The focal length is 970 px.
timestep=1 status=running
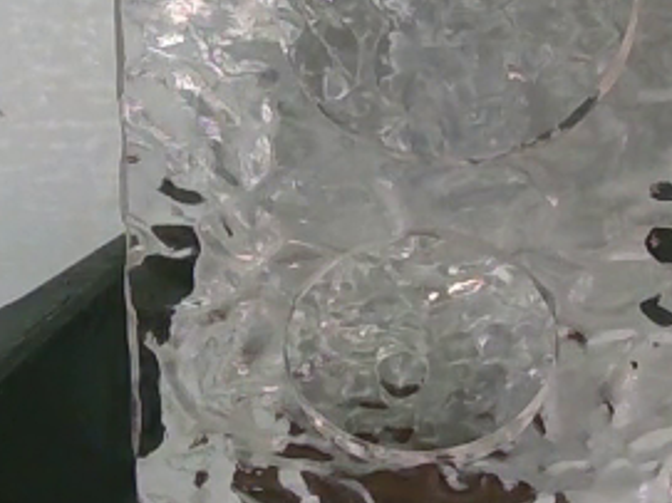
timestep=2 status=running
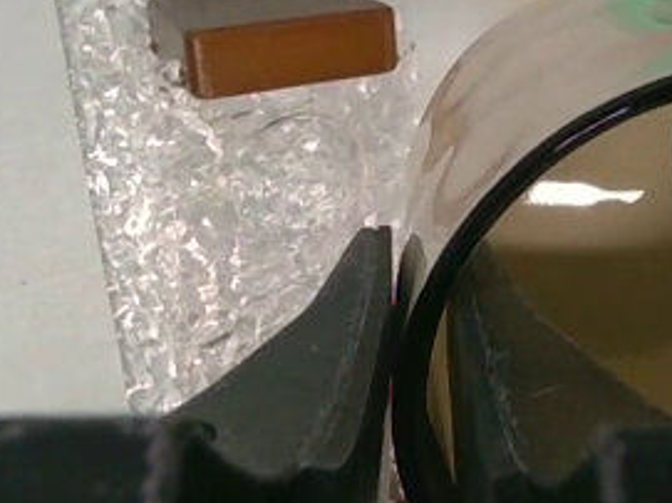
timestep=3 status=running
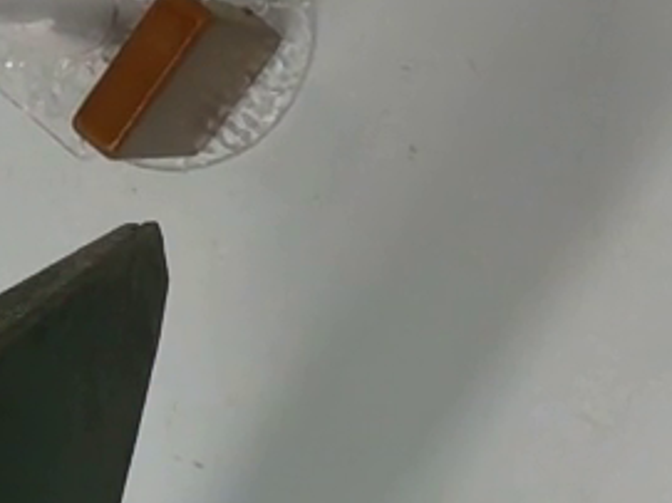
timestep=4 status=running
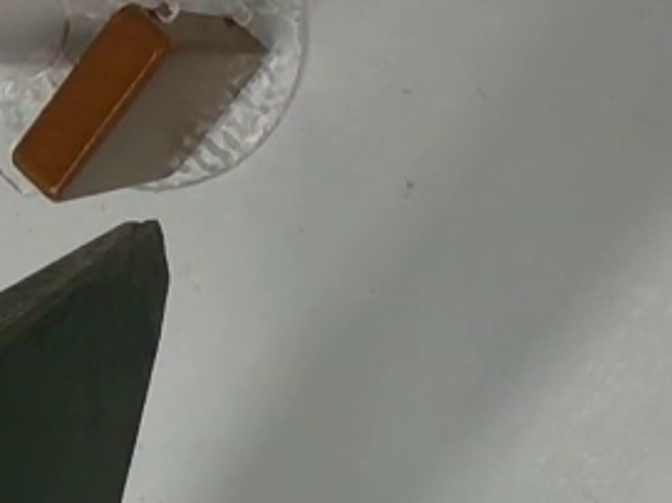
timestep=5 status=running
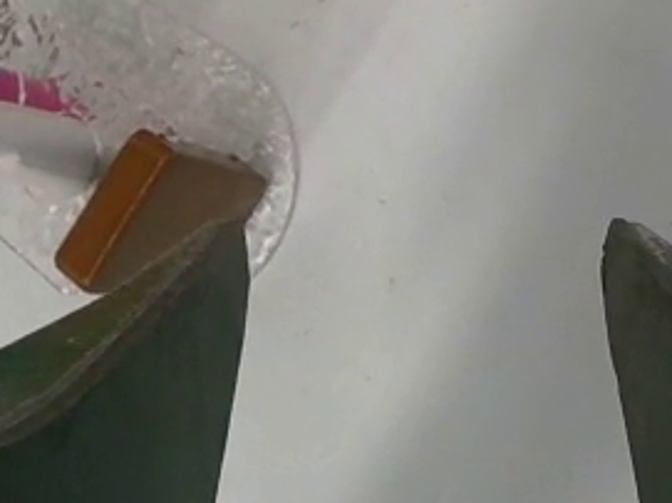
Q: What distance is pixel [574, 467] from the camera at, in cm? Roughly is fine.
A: 36 cm.
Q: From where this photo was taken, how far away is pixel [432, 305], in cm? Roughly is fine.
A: 38 cm.
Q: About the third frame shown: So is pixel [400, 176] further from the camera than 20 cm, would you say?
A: Yes.
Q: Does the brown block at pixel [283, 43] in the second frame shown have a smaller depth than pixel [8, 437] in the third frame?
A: No.
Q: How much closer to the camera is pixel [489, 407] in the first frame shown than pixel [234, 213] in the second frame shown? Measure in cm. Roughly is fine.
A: 24 cm.
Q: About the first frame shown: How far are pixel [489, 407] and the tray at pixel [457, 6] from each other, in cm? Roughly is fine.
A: 5 cm.
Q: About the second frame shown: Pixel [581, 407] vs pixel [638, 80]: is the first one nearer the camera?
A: Yes.
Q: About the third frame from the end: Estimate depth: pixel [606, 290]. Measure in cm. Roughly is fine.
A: 36 cm.
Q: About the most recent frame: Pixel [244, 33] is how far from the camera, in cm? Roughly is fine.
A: 42 cm.
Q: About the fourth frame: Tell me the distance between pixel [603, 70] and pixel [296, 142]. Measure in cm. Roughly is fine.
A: 11 cm.
